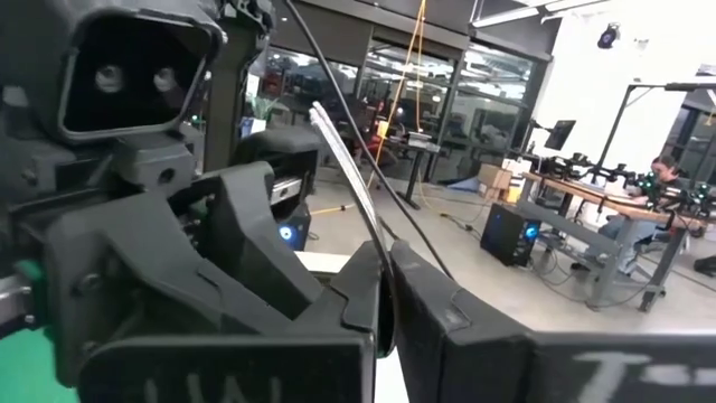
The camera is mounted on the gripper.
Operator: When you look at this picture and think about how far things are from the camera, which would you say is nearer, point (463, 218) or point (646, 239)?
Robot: point (646, 239)
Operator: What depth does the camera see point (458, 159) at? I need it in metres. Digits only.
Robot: 5.26
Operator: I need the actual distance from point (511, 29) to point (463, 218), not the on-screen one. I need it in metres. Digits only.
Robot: 2.70
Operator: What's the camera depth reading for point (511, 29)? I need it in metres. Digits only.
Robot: 4.87
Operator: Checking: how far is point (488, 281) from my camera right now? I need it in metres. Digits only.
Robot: 2.83
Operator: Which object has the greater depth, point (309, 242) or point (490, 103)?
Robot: point (490, 103)
